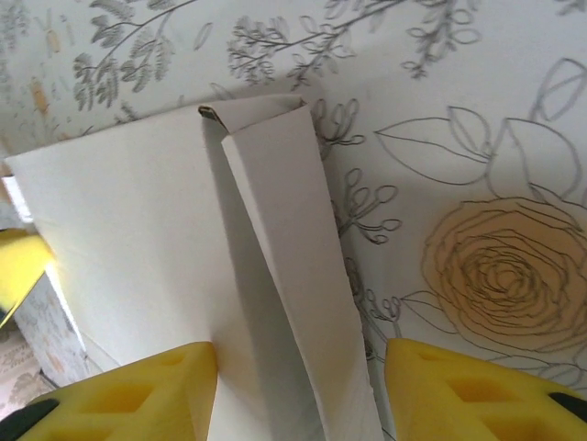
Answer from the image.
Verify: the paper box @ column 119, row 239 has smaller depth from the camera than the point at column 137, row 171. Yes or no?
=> no
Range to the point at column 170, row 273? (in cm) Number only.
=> 10.5
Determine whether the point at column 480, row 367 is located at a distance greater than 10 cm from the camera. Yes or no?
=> no
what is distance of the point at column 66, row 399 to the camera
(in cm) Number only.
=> 6.5
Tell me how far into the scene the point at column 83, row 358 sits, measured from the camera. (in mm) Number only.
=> 389
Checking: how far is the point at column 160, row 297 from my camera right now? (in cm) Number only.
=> 11.5
